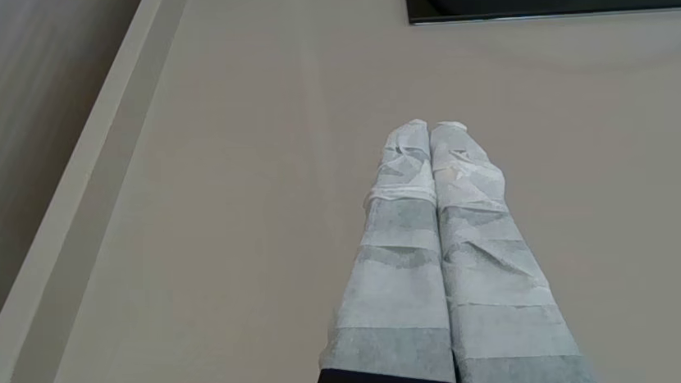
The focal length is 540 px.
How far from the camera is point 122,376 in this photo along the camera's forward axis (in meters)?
0.254

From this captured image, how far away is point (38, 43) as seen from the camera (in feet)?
1.190

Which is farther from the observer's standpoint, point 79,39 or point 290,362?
point 79,39

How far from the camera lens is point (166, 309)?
0.271 metres

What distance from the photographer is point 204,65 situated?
37.7cm

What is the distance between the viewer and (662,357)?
228 millimetres

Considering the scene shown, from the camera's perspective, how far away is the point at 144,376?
25.2 cm

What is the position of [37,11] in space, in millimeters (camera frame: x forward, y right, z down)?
(361, -196, -118)

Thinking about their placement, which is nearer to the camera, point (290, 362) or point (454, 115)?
point (290, 362)

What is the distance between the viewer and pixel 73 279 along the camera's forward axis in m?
0.275

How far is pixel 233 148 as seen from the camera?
0.329 meters

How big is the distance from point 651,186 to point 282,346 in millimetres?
211

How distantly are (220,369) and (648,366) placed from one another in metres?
0.189

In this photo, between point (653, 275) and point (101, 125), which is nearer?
point (653, 275)

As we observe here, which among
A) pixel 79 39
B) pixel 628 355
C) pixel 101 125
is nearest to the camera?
pixel 628 355

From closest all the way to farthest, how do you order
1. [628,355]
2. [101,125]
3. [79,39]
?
[628,355]
[101,125]
[79,39]

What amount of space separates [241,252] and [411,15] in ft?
0.712

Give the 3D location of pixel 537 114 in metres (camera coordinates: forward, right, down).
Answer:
(0.320, 0.121, -0.047)

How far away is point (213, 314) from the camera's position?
0.266m

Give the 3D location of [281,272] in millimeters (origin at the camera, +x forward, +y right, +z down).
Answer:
(275, -29, 40)

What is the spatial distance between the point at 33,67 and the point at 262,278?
217 millimetres

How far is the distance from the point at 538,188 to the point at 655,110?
0.100 metres

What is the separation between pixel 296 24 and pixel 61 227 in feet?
0.694
